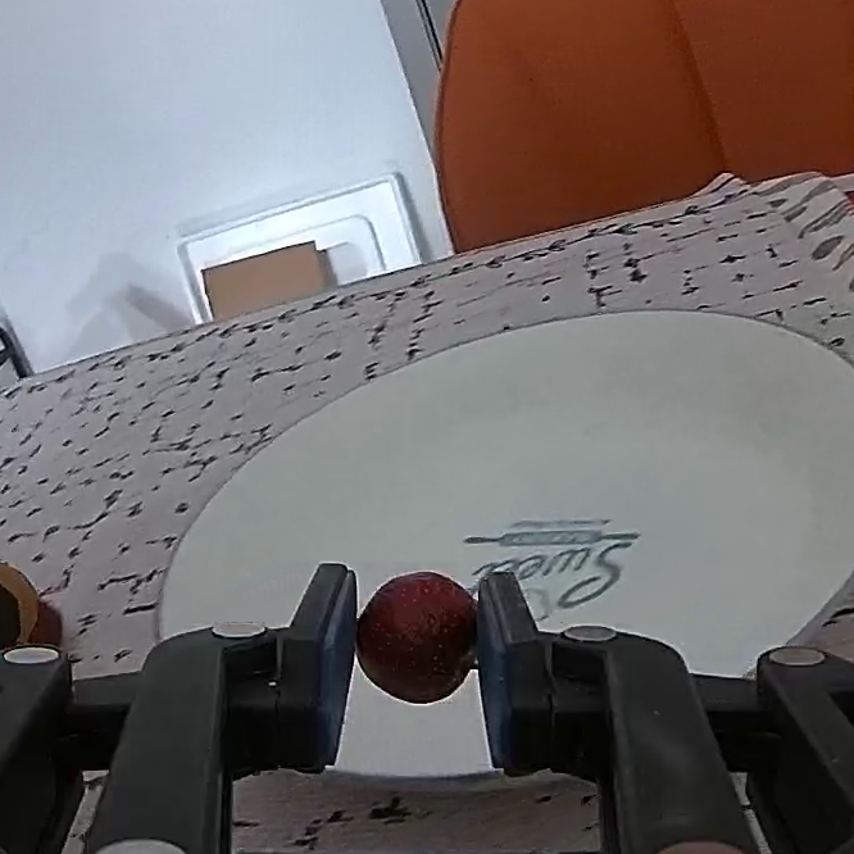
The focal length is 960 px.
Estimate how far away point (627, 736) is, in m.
0.076
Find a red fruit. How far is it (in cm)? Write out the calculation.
Pixel: (413, 639)
Edge pixels: (411, 701), (420, 573)
Apparent size = √((420 − 411)² + (701 − 573)²) = 128 px
Physical size ≈ 1.8 cm
Depth = focal length × physical size / apparent size = 960 × 1.8 / 128 = 13.5 cm
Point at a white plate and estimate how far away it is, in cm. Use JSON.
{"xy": [685, 477], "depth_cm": 28.3}
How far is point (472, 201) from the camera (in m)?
0.723
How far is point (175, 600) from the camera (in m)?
0.256
